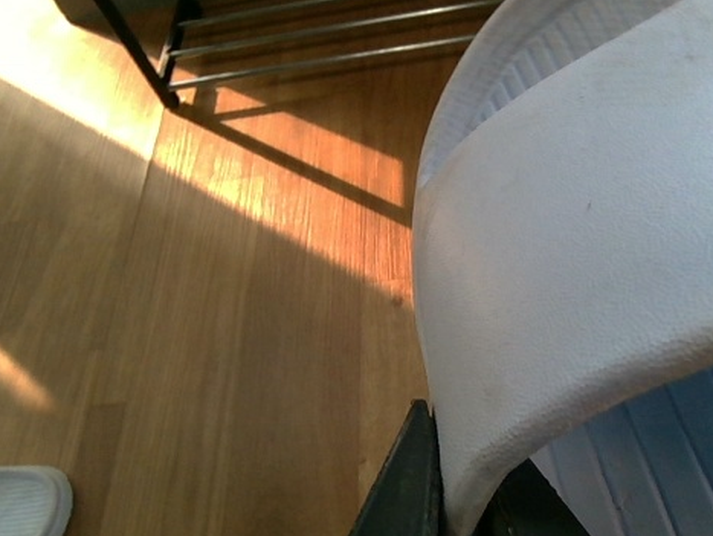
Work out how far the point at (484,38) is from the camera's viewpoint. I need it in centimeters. The camera is 12.4 cm from the point at (484,38).
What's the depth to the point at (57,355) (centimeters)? 63.5 cm.
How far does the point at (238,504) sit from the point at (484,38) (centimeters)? About 47.6 cm, straight-line.
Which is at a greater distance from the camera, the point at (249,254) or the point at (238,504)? the point at (249,254)
